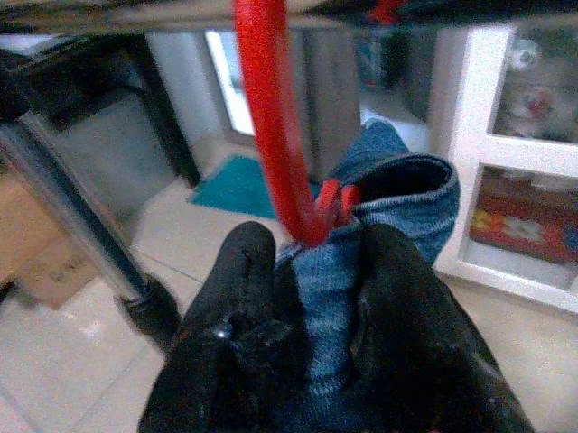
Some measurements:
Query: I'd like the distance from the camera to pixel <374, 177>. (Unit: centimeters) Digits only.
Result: 11
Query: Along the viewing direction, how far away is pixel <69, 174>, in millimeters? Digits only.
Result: 167
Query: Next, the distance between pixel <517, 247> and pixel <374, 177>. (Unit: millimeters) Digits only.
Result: 877
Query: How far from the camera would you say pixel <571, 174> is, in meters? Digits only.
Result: 0.61
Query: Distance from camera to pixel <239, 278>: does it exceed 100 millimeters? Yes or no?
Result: No
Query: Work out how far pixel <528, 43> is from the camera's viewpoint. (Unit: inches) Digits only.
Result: 22
